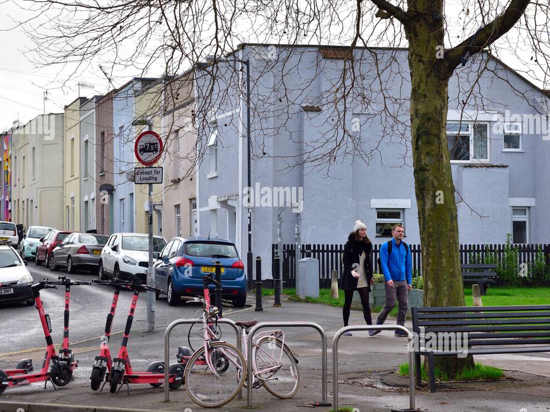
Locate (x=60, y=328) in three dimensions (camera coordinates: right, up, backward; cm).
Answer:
(-445, -255, -1926)

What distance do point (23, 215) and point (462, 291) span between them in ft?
211

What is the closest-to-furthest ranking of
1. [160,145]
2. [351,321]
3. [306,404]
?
[306,404], [160,145], [351,321]

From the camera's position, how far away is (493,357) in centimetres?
1448

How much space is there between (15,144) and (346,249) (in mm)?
62663

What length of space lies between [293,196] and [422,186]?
1982 cm

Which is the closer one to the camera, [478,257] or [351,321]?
[351,321]

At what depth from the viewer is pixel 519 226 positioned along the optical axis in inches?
1326

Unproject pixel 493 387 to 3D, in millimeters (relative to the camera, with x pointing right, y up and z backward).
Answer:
(2606, -2167, -11053)

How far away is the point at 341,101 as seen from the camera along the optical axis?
93.7ft

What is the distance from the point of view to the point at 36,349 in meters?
16.4

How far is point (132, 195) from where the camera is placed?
4522 centimetres

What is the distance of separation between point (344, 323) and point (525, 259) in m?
16.4

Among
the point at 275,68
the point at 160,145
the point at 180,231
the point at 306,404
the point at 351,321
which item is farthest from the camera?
the point at 180,231

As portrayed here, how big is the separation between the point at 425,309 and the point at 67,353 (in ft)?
14.7

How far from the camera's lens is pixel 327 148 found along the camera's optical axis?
31.2m

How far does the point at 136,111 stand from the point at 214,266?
19857 mm

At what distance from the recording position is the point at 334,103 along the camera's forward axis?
13.0 meters

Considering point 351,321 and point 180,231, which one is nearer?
point 351,321

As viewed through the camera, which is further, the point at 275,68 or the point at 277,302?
the point at 275,68

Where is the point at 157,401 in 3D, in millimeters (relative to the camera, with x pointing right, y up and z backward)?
(-1317, -2197, -10425)

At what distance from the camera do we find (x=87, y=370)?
13209mm

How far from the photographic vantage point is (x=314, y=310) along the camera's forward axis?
22.6 metres
